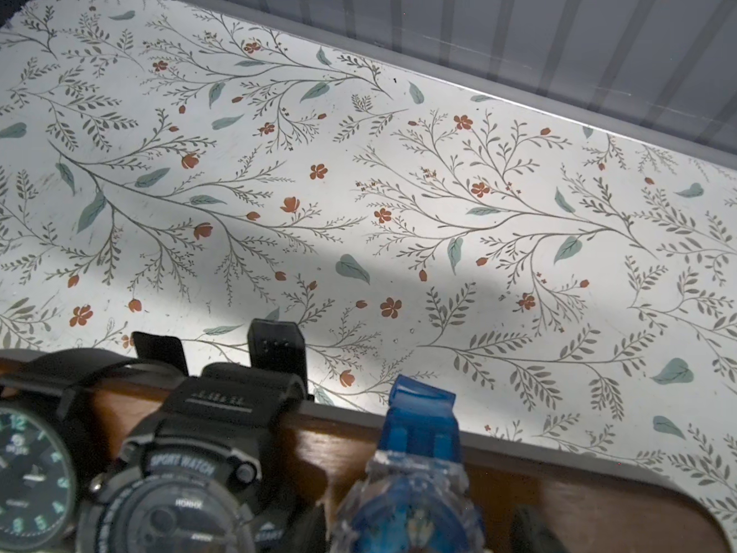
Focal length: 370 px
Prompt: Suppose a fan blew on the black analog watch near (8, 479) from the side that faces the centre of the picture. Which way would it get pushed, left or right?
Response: Left

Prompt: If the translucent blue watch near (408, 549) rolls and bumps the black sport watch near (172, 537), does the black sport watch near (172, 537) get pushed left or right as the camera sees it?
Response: Left

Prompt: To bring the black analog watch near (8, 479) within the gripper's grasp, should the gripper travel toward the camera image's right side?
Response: No

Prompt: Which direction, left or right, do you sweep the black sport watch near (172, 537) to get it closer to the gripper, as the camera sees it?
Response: Right

